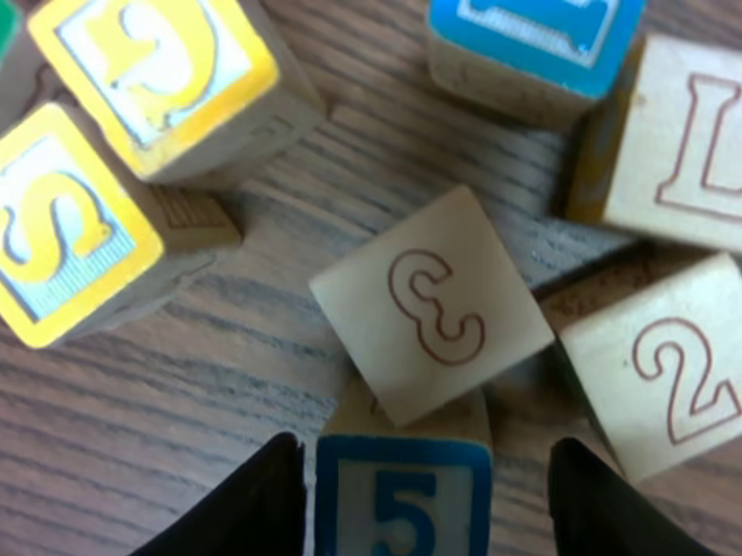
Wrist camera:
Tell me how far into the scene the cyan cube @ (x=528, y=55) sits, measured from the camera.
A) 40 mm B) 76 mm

B) 76 mm

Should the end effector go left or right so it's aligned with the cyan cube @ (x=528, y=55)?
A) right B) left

A) right

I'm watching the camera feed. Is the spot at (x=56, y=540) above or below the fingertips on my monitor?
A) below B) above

A) below

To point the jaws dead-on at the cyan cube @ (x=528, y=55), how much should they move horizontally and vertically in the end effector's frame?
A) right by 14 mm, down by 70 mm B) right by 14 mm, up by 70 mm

B) right by 14 mm, up by 70 mm

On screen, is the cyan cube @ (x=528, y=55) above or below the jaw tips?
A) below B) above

B) above

